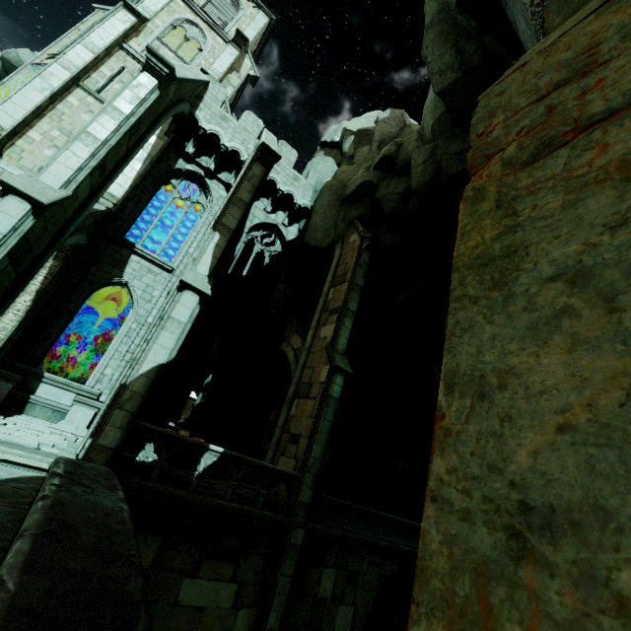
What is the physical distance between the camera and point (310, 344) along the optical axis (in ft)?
45.0

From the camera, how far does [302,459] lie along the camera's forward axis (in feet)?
33.5

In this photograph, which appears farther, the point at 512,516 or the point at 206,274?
the point at 206,274

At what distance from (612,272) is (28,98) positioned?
62.2 feet

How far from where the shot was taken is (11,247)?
281 inches

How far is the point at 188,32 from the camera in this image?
18250mm

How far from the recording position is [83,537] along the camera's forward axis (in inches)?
90.4

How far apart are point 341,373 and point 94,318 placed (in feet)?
55.1

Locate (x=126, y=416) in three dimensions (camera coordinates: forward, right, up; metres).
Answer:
(7.57, -4.53, -2.43)

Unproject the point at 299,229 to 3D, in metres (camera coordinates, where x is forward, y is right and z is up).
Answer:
(19.14, -0.99, 5.23)

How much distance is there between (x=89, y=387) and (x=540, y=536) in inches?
576

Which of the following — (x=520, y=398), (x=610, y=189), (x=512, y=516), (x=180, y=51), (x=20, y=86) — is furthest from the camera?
(x=180, y=51)

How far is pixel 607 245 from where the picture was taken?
705mm

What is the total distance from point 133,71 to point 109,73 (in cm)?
119

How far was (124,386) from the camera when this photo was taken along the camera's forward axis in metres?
7.80

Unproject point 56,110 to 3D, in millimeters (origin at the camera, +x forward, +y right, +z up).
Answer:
(13477, -11055, 8739)

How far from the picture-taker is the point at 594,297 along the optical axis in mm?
678

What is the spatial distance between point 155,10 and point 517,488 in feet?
83.0

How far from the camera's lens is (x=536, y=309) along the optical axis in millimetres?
763

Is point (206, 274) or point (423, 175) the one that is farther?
point (423, 175)

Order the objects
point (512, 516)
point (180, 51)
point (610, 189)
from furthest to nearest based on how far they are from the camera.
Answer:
1. point (180, 51)
2. point (610, 189)
3. point (512, 516)

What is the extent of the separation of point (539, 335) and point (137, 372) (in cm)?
888
